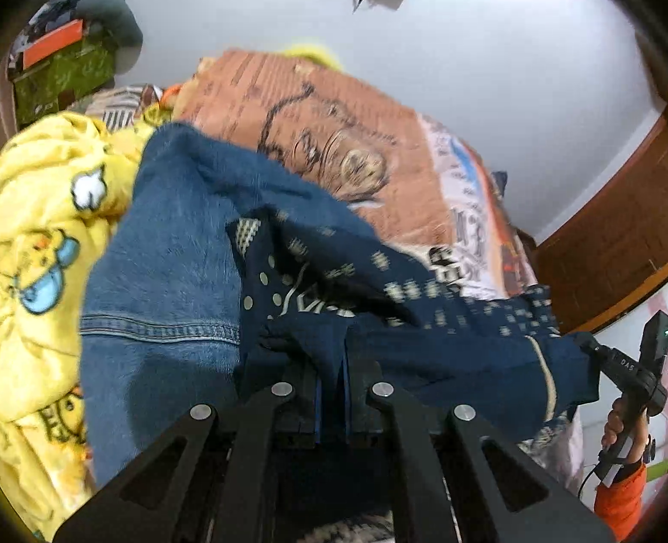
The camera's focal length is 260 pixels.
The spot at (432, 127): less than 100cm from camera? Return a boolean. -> true
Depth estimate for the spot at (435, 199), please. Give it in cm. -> 36.5cm
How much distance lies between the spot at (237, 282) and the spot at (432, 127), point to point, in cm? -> 53.8cm
